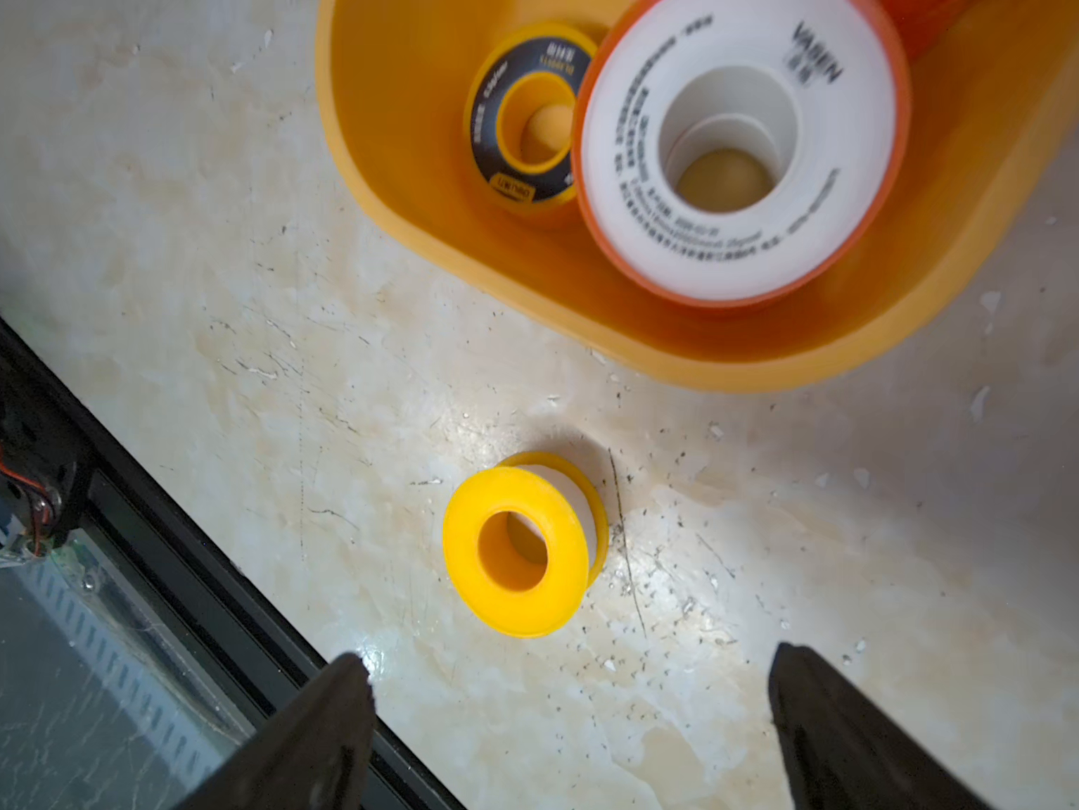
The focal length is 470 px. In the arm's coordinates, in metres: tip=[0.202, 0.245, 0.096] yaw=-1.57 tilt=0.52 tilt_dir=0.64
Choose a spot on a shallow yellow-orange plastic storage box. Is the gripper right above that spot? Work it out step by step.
Shallow yellow-orange plastic storage box: at (1004, 83)
Where the gripper would land: (651, 541)
Error right in the image ≈ 0.077 m
Error up in the image ≈ 0.111 m
Image right, in the arm's axes = (cos(yaw), sin(yaw)) = (cos(-1.57), sin(-1.57)) = (0.001, -1.000)
Image up, in the arm's axes = (-sin(yaw), cos(yaw)) = (1.000, 0.001)
Move = error right × image right + error up × image up = 0.077 × (0.001, -1.000) + 0.111 × (1.000, 0.001) = (0.111, -0.077) m
New position = tip + move = (0.202, 0.245) + (0.111, -0.077) = (0.313, 0.168) m
Length of the move = √(0.111² + (-0.077)²) = 0.135 m
Lined up (within 0.02 m)? 0.135 ≥ 0.02, so no
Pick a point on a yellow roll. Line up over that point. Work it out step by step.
Yellow roll: at (521, 593)
Where the gripper would land: (651, 541)
Error right in the image ≈ -0.042 m
Error up in the image ≈ -0.015 m
Image right, in the arm's axes = (cos(yaw), sin(yaw)) = (cos(-1.57), sin(-1.57)) = (0.001, -1.000)
Image up, in the arm's axes = (-sin(yaw), cos(yaw)) = (1.000, 0.001)
Move = error right × image right + error up × image up = -0.042 × (0.001, -1.000) + (-0.015) × (1.000, 0.001) = (-0.015, 0.042) m
New position = tip + move = (0.202, 0.245) + (-0.015, 0.042) = (0.187, 0.287) m
Length of the move = √((-0.015)² + 0.042²) = 0.045 m
Lined up before moving (within 0.02 m)? 0.045 ≥ 0.02, so no
